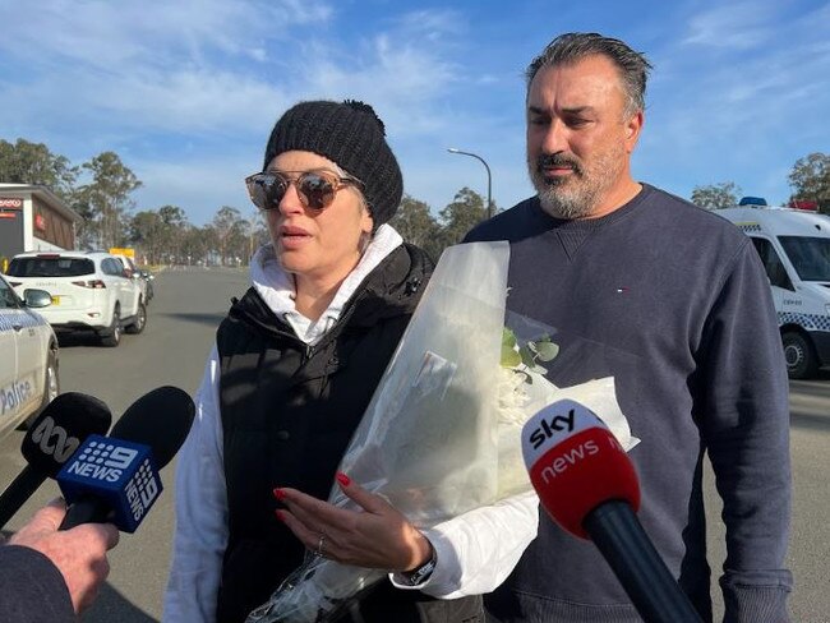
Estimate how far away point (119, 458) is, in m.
1.354
